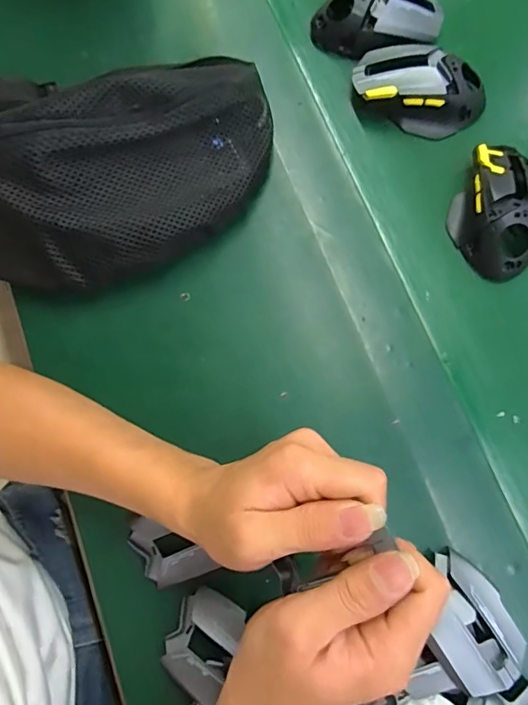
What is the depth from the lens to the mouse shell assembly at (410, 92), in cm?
42.3
